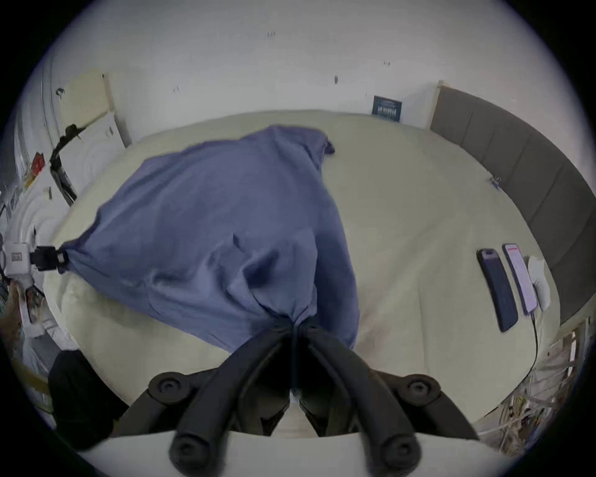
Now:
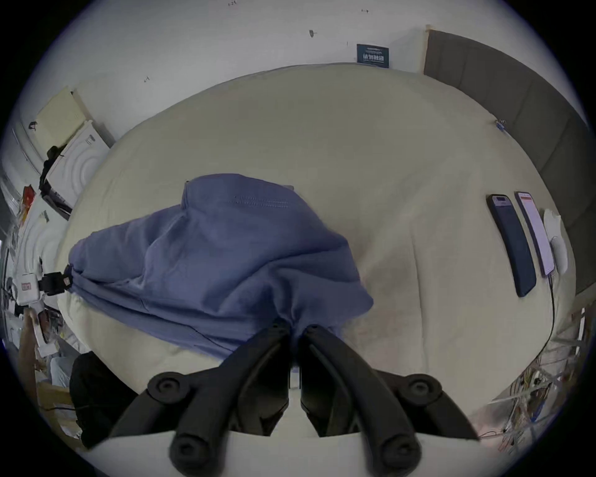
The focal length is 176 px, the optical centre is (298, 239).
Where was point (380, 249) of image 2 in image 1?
[394, 294]
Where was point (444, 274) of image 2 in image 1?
[440, 314]
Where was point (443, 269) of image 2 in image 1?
[439, 310]
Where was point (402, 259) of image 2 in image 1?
[409, 302]
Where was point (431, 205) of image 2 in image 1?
[432, 261]
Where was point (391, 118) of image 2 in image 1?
[404, 180]
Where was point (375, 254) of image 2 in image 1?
[390, 298]
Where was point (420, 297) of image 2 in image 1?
[422, 331]
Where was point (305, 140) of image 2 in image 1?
[335, 195]
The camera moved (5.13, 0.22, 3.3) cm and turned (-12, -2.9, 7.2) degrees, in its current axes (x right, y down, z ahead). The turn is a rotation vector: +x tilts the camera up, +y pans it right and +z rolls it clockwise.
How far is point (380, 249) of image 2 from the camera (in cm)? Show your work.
In image 1: (394, 294)
Lens distortion: too large to triangulate
Estimated depth: about 14.6 cm
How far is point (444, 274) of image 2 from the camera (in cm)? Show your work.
In image 1: (440, 314)
Lens distortion: too large to triangulate
Estimated depth: about 12.6 cm
